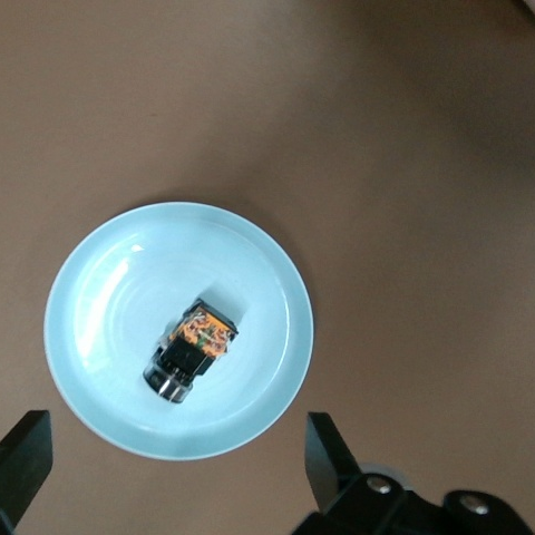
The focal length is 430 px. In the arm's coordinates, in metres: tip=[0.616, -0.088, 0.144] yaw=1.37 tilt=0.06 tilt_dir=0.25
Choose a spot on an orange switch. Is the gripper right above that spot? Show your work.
Orange switch: at (191, 352)
Spot straight below the gripper: (186, 341)
Error right in the picture ≈ 0.003 m
Error up in the picture ≈ -0.009 m
Picture right, in the arm's axes = (cos(yaw), sin(yaw)) = (cos(1.37), sin(1.37)) = (0.199, 0.980)
Picture up, in the arm's axes = (-sin(yaw), cos(yaw)) = (-0.980, 0.199)
Move = error right * picture right + error up * picture up = 0.003 * (0.199, 0.980) + (-0.009) * (-0.980, 0.199) = (0.009, 0.001) m
Goal = tip + move = (0.616, -0.088) + (0.009, 0.001) = (0.625, -0.087) m
Length of the move = sqrt(0.009^2 + 0.001^2) = 0.009 m
Lined up (within 0.02 m)? 0.009 < 0.02, so yes
